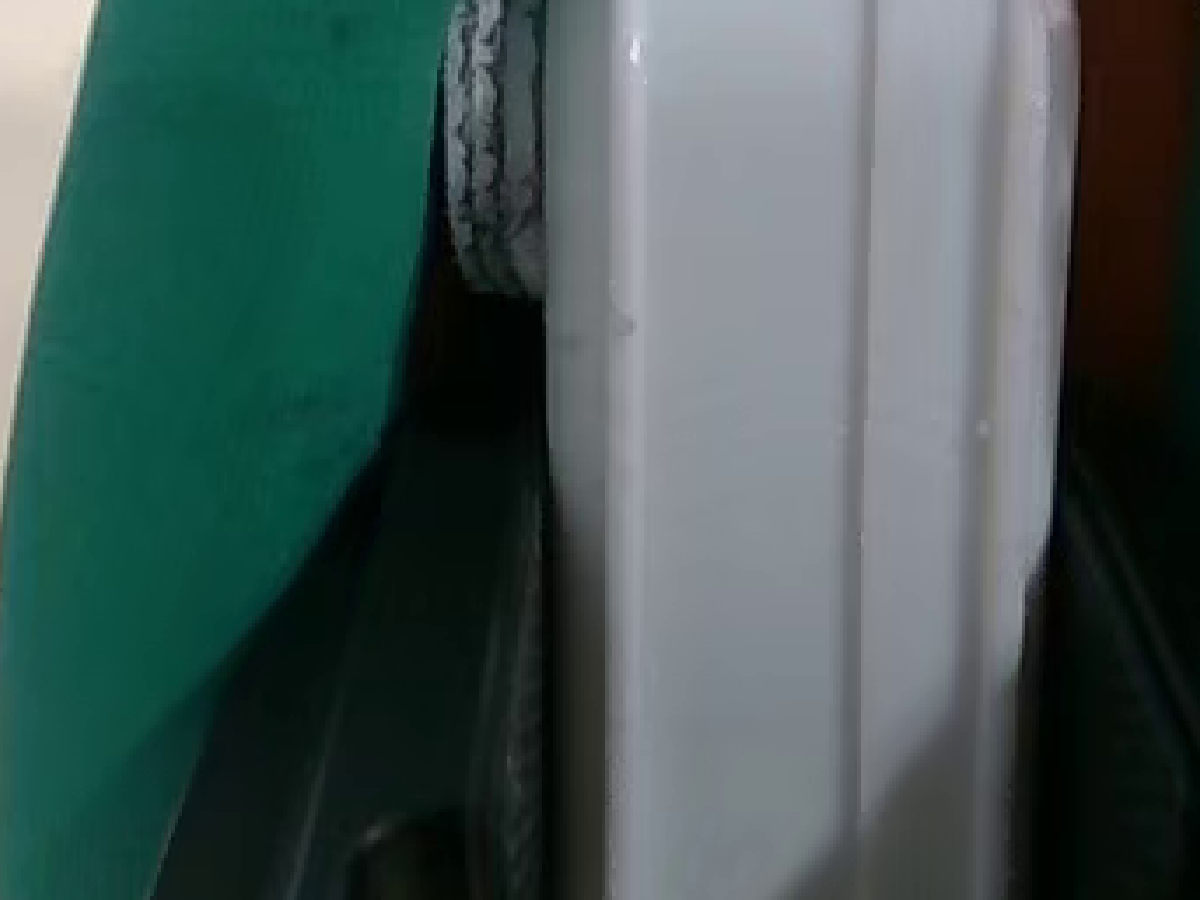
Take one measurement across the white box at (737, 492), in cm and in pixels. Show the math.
True span ≈ 2.6 cm
Edge pixels: (554, 492), (1051, 492)
Span in pixels = 1051 - 554 = 497 px
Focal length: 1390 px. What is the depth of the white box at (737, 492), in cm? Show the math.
Distance = focal length × true span / span in pixels = 1390 × 2.6 / 497 = 7.3 cm
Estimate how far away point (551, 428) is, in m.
0.074
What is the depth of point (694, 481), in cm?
7.0
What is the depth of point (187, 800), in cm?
6.1
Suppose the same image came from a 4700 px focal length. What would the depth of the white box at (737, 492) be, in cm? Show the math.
Distance = focal length × true span / span in pixels = 4700 × 2.6 / 497 = 24.6 cm
